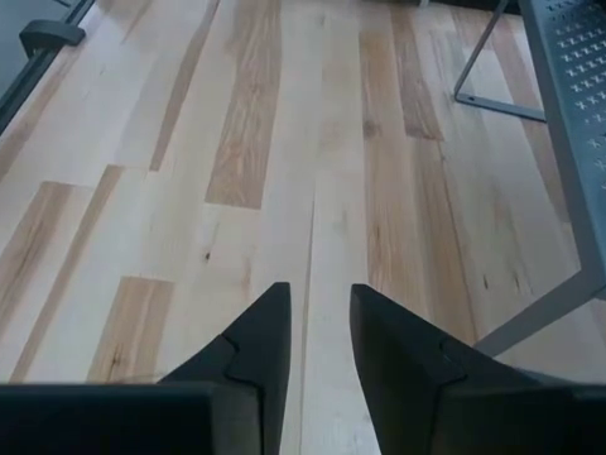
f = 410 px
[request] Tell me the distance from the viewpoint to the spot at pixel 120,215. I need it in centimeters.
[reply] 31.2 centimeters
[request] which one is more distant the spot at pixel 494,115 or the spot at pixel 374,369
[reply] The spot at pixel 494,115
[request] Estimate how far from the lens the spot at pixel 328,215 is. I need it in centimeters.
[reply] 34.0 centimeters
[request] What depth does the camera see the spot at pixel 1,113 at (centimeters)?
[reply] 35.4 centimeters
[request] Please give distance of the spot at pixel 494,115 from the spot at pixel 328,215. I need it in centimeters.
[reply] 24.3 centimeters
[request] Quick one: depth of the spot at pixel 32,186 (centimeters)?
[reply] 31.6 centimeters
[request] Could you estimate how far the spot at pixel 458,152 is from the camera (centimeters)?
[reply] 40.9 centimeters
